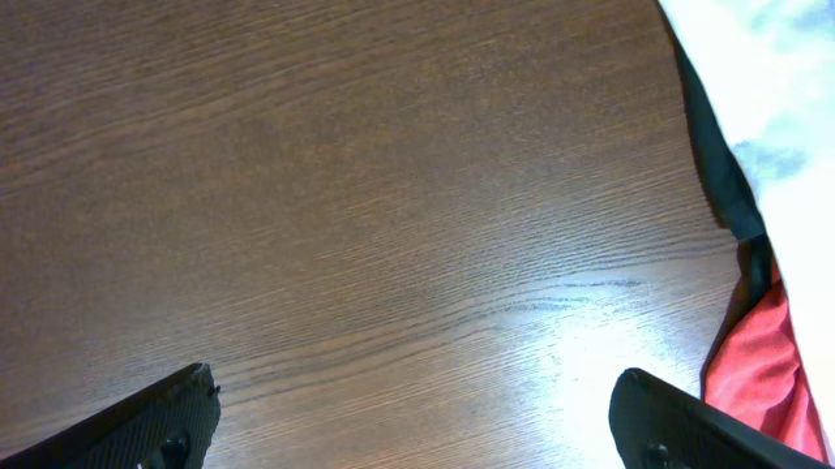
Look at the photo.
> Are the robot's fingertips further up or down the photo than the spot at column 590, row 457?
up
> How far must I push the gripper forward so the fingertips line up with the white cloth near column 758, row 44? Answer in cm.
17.4 cm
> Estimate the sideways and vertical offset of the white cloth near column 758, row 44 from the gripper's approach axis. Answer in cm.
right by 18.2 cm; up by 7.0 cm
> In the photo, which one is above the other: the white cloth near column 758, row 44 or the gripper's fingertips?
the white cloth near column 758, row 44
